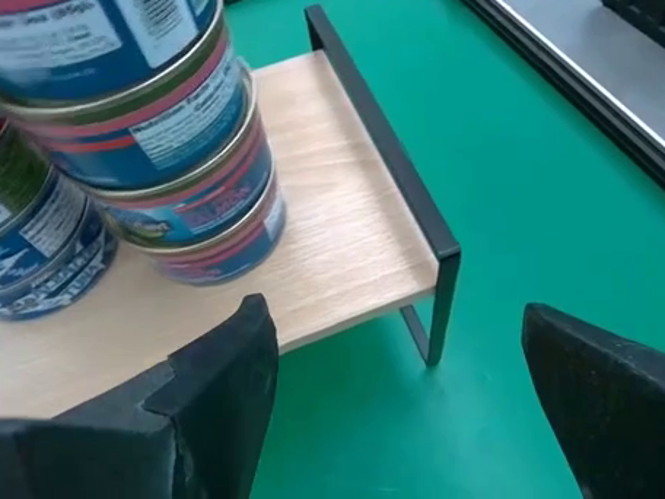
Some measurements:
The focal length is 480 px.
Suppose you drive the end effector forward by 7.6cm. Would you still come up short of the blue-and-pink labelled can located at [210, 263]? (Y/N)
Y

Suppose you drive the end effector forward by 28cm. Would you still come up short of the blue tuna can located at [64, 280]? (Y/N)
N

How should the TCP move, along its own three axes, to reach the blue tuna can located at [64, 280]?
0.158m to the left, 0.045m down, 0.114m forward

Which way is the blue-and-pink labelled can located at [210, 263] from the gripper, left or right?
left

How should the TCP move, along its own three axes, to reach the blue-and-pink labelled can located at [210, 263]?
0.083m to the left, 0.035m down, 0.113m forward

